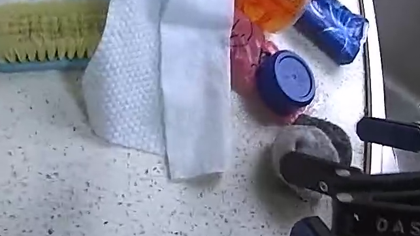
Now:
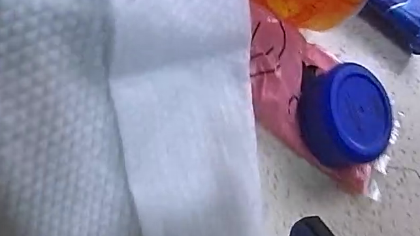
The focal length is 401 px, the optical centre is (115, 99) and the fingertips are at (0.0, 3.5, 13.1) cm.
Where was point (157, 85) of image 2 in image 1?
[183, 34]
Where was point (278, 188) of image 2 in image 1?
[241, 114]
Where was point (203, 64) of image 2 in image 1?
[206, 31]
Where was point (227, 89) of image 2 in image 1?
[216, 48]
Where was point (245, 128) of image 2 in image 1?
[225, 71]
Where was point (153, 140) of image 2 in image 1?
[176, 62]
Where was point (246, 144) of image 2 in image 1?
[225, 79]
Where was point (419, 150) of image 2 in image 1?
[336, 120]
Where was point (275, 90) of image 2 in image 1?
[243, 55]
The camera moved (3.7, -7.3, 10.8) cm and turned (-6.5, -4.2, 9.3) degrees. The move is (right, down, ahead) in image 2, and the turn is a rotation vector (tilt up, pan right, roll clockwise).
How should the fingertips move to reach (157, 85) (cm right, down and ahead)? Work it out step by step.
Match in image 1: (183, 34)
Lens distortion: small
Without the rotation = (183, 34) rotated by (6.5, 4.2, -9.3) degrees = (200, -28)
Parallax in y = -28 - 85 = -113 px
Pixels from centre = -28 - 99 = -127 px
Depth = (focal length * move down - pixels from centre * move ahead) / parallax = (401 * (-7.3) - (-127) * 10.8) / (-113) = (-2927.3 - (-1371.6)) / (-113) = -1555.7 / (-113) = 13.8 cm
Right of the camera = (x - centre x) * depth / focal length = (157 - 115) * 13.8 / 401 = 1.4 cm
Down from the camera = (y - centre y) * depth / focal length = (85 - 99) * 13.8 / 401 = -0.5 cm
From the fingertips = (right, down, depth) - fingertips = (1.4, -0.5, 13.8) - (0.0, 3.5, 13.1) = (1.4, -4.0, 0.7) cm
If I closed now, would that point be between the fingertips? no
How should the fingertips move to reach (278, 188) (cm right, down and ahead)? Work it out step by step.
Match in image 1: (241, 114)
Lens distortion: significant, but it mostly cancels in the depth
Without the rotation = (241, 114) rotated by (6.5, 4.2, -9.3) degrees = (272, 45)
Parallax in y = 45 - 188 = -143 px
Pixels from centre = 45 - 99 = -54 px
Depth = (focal length * move down - pixels from centre * move ahead) / parallax = (401 * (-7.3) - (-54) * 10.8) / (-143) = (-2927.3 - (-583.2)) / (-143) = -2344.1 / (-143) = 16.4 cm
Right of the camera: about 7.2 cm
Down from the camera: about 4.0 cm
From the fingertips = (right, down, depth) - fingertips = (7.2, 4.0, 16.4) - (0.0, 3.5, 13.1) = (7.2, 0.5, 3.3) cm
If I closed now, would that point be between the fingertips? no
